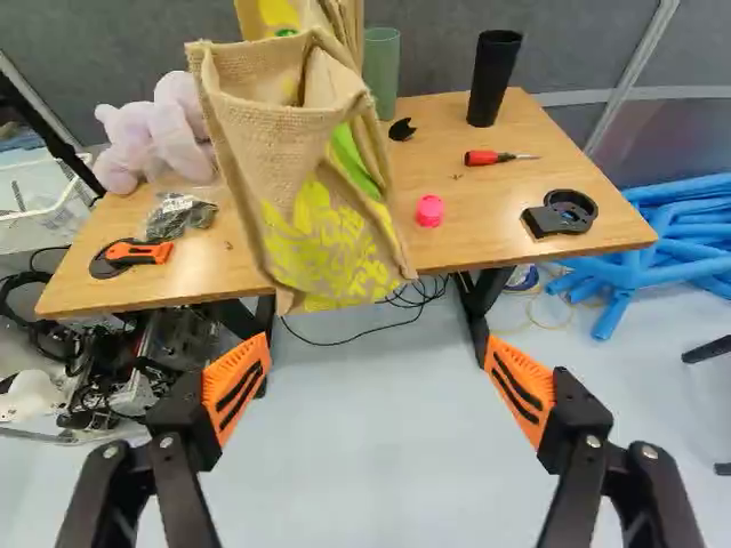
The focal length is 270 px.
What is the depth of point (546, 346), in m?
1.094
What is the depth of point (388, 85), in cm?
64.0
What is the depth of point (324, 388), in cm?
102.2
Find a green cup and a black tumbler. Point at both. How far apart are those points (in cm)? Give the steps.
Green cup: pixel (382, 57), depth ≈ 58.6 cm
Black tumbler: pixel (498, 46), depth ≈ 53.6 cm
Gap in the image plane ≈ 23.4 cm
Depth gap = 58.6 − 53.6 = 5.0 cm
Total distance = √(gap in the image plane² + depth gap²) = √(23.4² + 5.0²) = 23.9 cm
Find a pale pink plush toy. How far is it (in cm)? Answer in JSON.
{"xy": [163, 131], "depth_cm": 49.6}
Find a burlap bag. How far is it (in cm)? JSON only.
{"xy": [338, 262], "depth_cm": 31.3}
